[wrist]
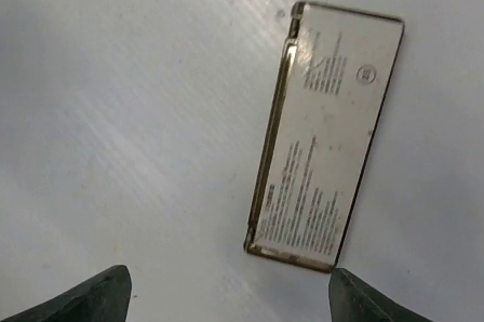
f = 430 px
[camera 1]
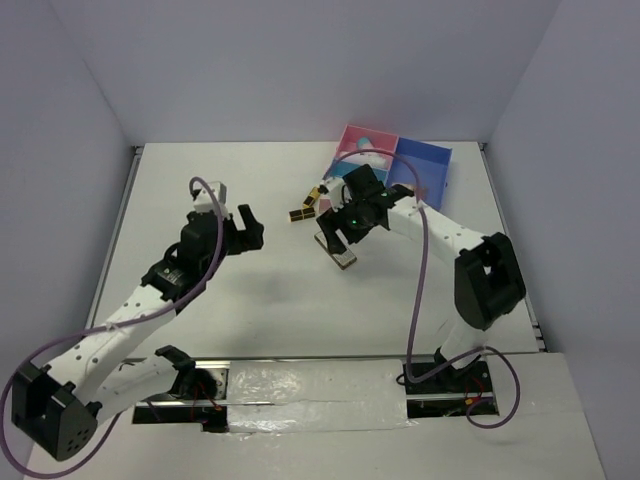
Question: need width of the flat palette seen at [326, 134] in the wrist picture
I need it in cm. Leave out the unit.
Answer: 5.1

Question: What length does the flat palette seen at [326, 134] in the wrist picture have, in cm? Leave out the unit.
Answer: 12.7

